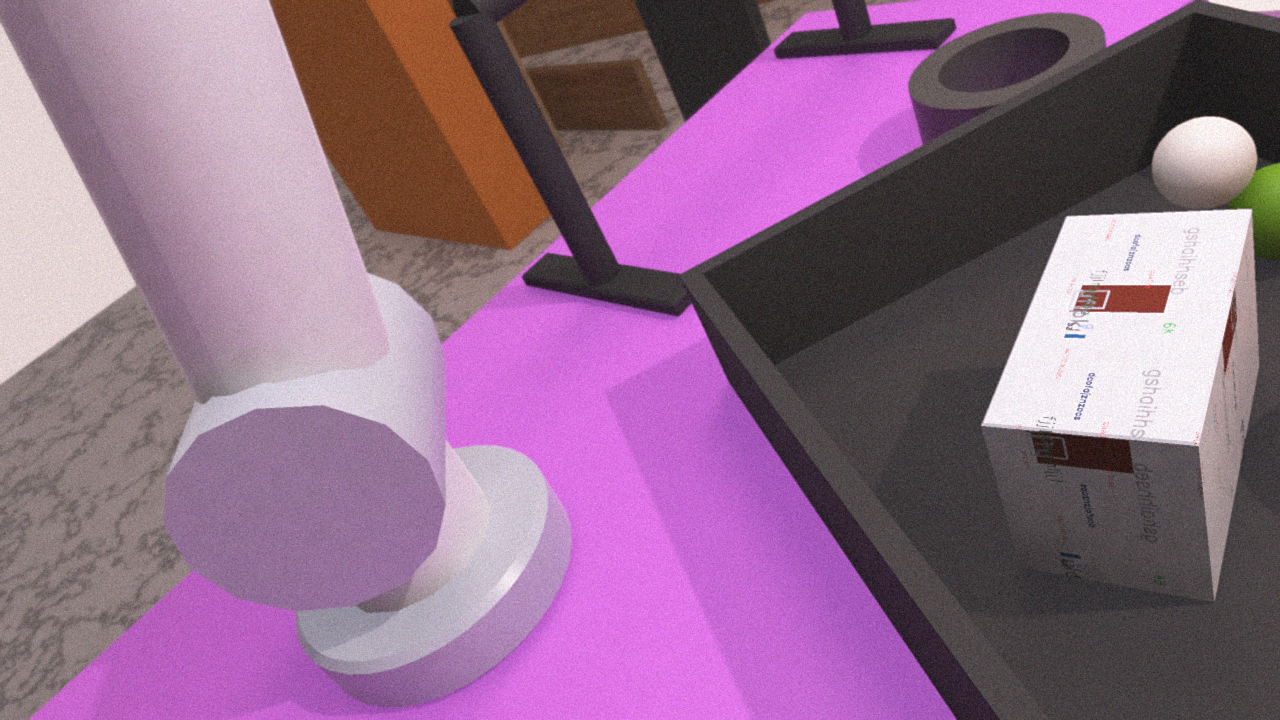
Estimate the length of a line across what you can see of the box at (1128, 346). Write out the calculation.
True span ≈ 14.0 cm
Edges: (1087, 579), (1153, 213)
Span in pixels = √((1153 − 1087)² + (579 − 213)²) = 372 px
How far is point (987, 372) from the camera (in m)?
0.450
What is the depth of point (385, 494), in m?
0.382
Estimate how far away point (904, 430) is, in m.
0.443
